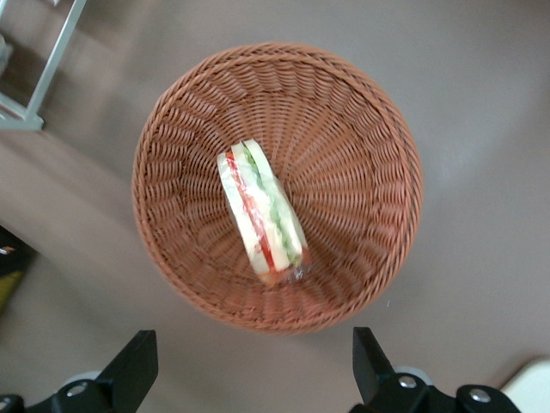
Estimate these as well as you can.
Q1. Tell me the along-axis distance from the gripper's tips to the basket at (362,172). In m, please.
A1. 0.212 meters

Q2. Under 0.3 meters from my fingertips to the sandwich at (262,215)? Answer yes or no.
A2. yes

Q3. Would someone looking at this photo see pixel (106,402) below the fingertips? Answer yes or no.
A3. yes

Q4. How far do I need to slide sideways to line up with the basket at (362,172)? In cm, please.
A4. right 10.6 centimeters

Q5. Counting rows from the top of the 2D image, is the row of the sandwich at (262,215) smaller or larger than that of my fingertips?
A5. smaller

